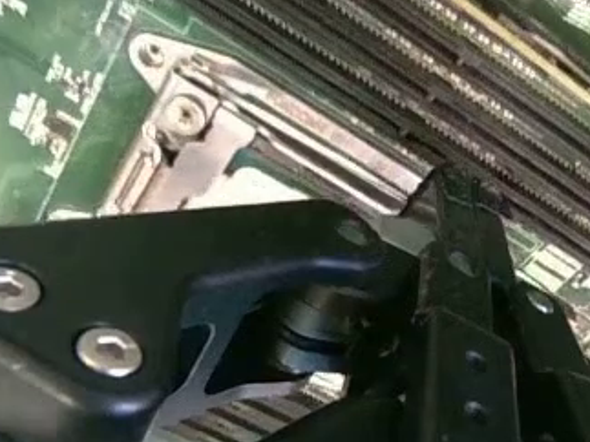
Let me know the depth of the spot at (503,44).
14.5 cm
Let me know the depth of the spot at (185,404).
9.6 cm
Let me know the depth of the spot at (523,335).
10.7 cm
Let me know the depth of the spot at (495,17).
14.3 cm
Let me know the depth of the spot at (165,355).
7.6 cm
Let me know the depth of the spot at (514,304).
11.5 cm
